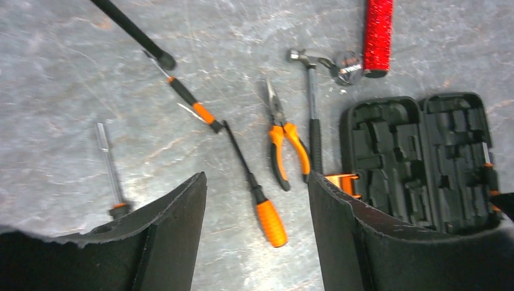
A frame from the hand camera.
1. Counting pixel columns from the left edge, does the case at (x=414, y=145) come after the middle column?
yes
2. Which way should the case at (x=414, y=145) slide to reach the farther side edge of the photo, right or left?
left
